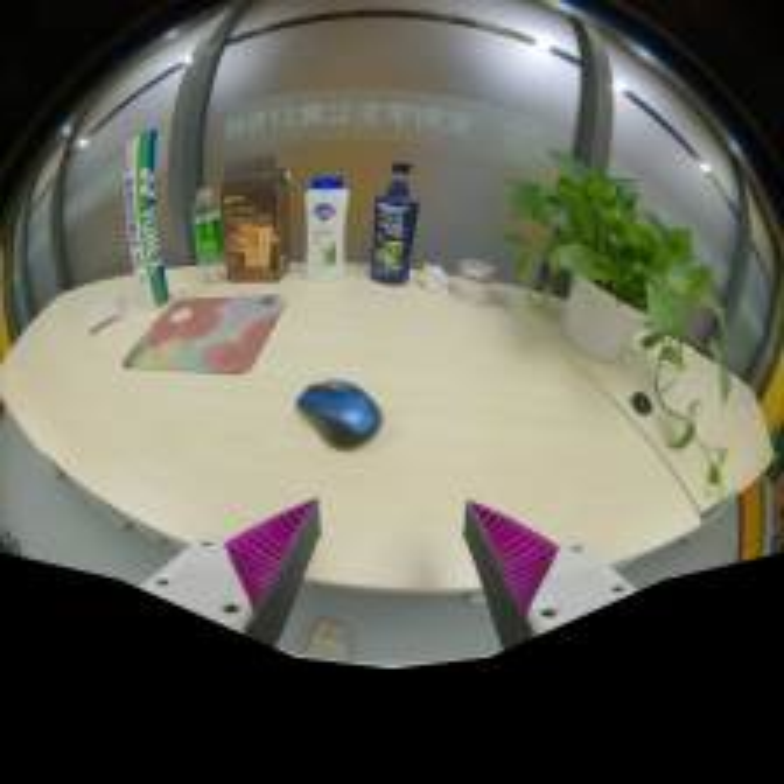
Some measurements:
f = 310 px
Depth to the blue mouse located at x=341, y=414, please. 28.0 centimetres
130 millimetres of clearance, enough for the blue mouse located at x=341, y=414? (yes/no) yes
